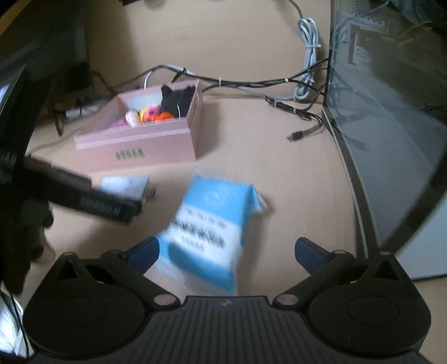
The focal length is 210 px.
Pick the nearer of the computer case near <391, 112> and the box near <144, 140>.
computer case
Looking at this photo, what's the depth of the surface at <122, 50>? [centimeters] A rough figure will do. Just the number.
42
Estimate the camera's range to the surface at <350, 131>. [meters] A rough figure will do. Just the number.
0.24
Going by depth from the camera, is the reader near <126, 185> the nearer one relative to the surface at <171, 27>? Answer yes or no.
yes
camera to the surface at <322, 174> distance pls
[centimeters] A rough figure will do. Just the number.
26
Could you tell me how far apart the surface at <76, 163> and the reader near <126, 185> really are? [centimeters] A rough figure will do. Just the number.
18
